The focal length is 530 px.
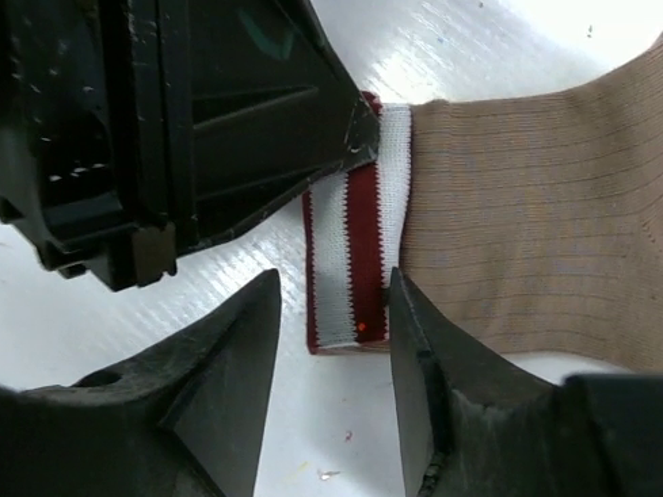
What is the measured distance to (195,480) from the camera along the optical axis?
77 mm

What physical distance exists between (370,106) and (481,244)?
2.22 inches

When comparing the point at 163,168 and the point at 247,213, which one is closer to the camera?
the point at 163,168

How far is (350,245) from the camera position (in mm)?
165

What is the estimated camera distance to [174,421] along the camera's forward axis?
2.62 inches

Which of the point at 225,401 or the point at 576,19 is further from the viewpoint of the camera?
the point at 576,19

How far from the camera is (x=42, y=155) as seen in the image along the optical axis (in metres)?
0.07

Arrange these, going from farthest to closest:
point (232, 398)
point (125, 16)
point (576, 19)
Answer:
point (576, 19) > point (232, 398) > point (125, 16)

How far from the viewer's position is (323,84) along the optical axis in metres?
0.13

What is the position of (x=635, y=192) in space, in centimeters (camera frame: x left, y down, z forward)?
(-9.5, -1.7, 16.1)

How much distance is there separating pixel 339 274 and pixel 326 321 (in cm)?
1.5

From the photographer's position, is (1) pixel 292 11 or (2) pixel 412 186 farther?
(2) pixel 412 186

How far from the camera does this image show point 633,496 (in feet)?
0.10

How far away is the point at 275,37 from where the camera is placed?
0.370 feet

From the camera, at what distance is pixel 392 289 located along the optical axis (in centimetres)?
14.0

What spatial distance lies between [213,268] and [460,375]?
0.402 ft

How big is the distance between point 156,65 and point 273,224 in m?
0.10

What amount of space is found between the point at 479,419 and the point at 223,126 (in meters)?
0.08

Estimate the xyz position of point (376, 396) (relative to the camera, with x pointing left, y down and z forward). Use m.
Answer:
(-0.015, 0.048, 0.177)

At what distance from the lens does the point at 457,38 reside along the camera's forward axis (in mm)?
169

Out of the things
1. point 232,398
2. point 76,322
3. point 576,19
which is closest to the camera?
point 232,398

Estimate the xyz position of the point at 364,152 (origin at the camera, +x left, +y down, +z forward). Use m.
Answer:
(-0.009, -0.028, 0.152)
